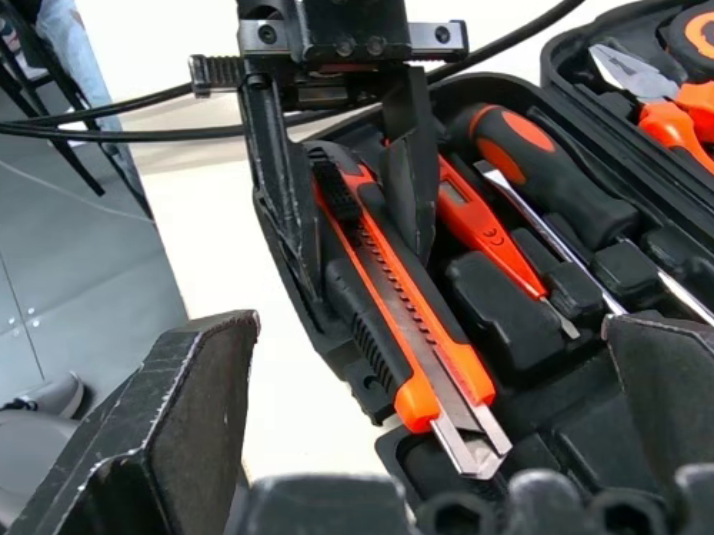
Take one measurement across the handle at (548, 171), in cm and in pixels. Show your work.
Actual span ≈ 2.4 cm
Edges: (526, 198), (565, 151)
Span in the image = √((565 - 526)² + (198 - 151)²) = 61 px
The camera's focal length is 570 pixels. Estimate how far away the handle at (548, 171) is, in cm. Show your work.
Distance = focal length · actual span / span in the image = 570 · 2.4 / 61 = 22.4 cm
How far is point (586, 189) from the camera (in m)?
0.219
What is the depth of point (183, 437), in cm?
6.6
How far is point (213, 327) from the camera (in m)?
0.081
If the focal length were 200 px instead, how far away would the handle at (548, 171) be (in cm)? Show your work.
Distance = focal length · actual span / span in the image = 200 · 2.4 / 61 = 7.9 cm
